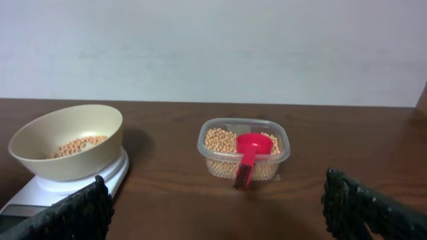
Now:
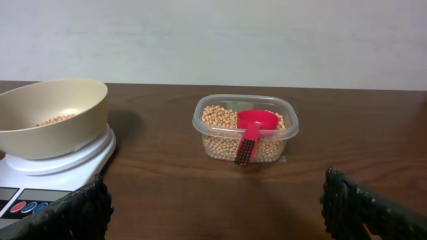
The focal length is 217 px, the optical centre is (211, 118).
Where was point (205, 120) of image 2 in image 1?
[208, 143]
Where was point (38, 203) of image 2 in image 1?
hidden
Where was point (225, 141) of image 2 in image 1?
[225, 163]
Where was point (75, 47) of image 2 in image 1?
[87, 68]
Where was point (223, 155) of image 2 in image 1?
[224, 175]
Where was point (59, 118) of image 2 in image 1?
[78, 140]
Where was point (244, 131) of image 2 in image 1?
[242, 155]
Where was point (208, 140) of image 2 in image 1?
[211, 161]
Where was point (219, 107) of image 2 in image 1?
[221, 130]
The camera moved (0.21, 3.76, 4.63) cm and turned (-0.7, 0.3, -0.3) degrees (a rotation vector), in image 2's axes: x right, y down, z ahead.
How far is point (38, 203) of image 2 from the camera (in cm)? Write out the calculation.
Same point in image 1: hidden, so can't triangulate
Depth by eye ≈ 26.2 cm
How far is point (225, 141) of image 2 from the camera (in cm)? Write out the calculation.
Same point in image 1: (225, 163)
Lens distortion: small
With the camera's turn undone = (225, 163) rotated by (0.7, -0.3, 0.3) degrees = (224, 160)
Disparity in y = 160 − 141 = 19 px
Pixels from centre = 160 − 118 = 42 px
Depth = (focal length × move down − pixels from centre × move ahead) / disparity = (217 × 3.76 − 42 × 4.63) / 19 = (815.92 − 194.46) / 19 = 621.46 / 19 = 32.7 cm
